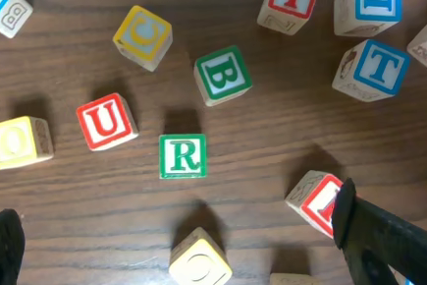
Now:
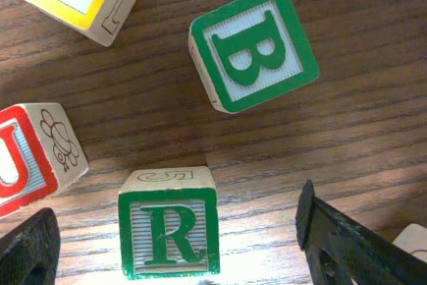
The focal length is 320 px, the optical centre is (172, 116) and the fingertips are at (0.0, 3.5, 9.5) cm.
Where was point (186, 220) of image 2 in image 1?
[191, 148]
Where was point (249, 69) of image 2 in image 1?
[221, 80]
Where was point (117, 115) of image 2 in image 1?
[155, 106]
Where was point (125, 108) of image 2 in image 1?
[159, 103]
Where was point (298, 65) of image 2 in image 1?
[243, 80]
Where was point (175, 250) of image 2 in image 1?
[185, 163]
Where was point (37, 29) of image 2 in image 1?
[115, 62]
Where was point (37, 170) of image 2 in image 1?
[122, 123]
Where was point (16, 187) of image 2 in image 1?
[111, 131]
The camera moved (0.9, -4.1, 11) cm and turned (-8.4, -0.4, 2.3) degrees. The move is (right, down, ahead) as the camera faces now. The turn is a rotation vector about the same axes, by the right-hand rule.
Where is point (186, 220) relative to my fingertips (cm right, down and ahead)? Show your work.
Same point in image 1: (191, 148)
Lens distortion: small
Without the rotation = (191, 148) rotated by (8.4, 0.4, -2.3) degrees = (193, 100)
Shift in y = 100 - 220 = -120 px
Pixels from centre = 100 - 116 = -16 px
Depth = (focal length * move down - pixels from centre * move ahead) / shift = (320 * (-4.1) - (-16) * 11) / (-120) = (-1312 - (-176)) / (-120) = -1136 / (-120) = 9.5 cm
Right of the camera = (x - centre x) * depth / focal length = (186 - 172) * 9.5 / 320 = 0.4 cm
Down from the camera = (y - centre y) * depth / focal length = (220 - 116) * 9.5 / 320 = 3.1 cm
Offset = (right, down, depth) - fingertips = (0.4, 3.1, 9.5) - (0.0, 3.5, 9.5) = (0.4, -0.4, 0.0) cm
Between the fingers? yes
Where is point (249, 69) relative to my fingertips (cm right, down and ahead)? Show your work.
Same point in image 1: (221, 80)
Lens distortion: small
Without the rotation = (221, 80) rotated by (8.4, 0.4, -2.3) degrees = (222, 29)
Shift in y = 29 - 69 = -40 px
Pixels from centre = 29 - 116 = -87 px
Depth = (focal length * move down - pixels from centre * move ahead) / shift = (320 * (-4.1) - (-87) * 11) / (-40) = (-1312 - (-957)) / (-40) = -355 / (-40) = 8.9 cm
Right of the camera = (x - centre x) * depth / focal length = (249 - 172) * 8.9 / 320 = 2.1 cm
Down from the camera = (y - centre y) * depth / focal length = (69 - 116) * 8.9 / 320 = -1.3 cm
Offset = (right, down, depth) - fingertips = (2.1, -1.3, 8.9) - (0.0, 3.5, 9.5) = (2.1, -4.8, -0.6) cm
Between the fingers? no
